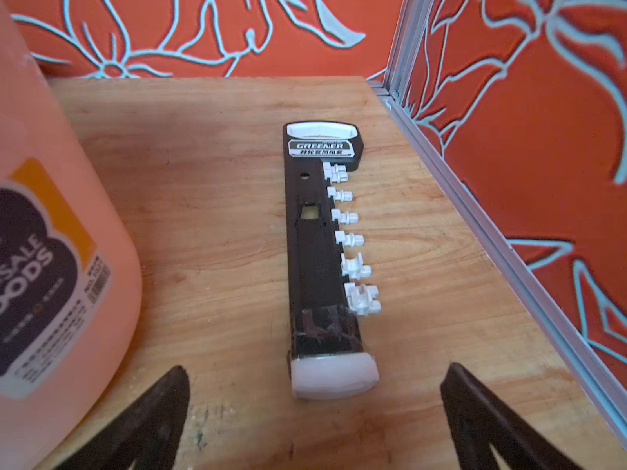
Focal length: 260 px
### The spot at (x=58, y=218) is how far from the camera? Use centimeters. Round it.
around 10 cm

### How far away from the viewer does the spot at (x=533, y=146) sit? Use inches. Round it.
around 11 in

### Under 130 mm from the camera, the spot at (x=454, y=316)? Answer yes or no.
no

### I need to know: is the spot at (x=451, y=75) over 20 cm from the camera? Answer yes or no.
yes

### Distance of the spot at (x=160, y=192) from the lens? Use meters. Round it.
around 0.25 m

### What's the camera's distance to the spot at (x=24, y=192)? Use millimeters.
around 83 mm

